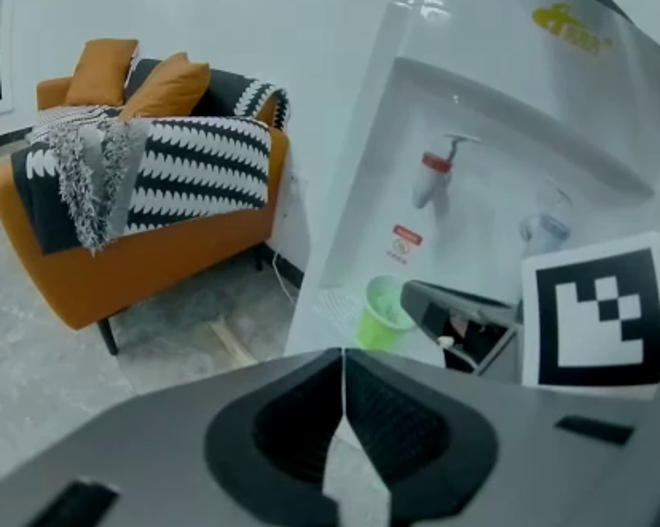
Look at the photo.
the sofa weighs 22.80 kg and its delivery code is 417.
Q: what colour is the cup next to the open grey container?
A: bright green
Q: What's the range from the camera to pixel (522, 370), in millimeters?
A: 86
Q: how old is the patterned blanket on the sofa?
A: i can't tell how old the blanket is from a photo.
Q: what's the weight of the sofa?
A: the sofa weighs 22.80 kg.
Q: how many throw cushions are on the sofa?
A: two
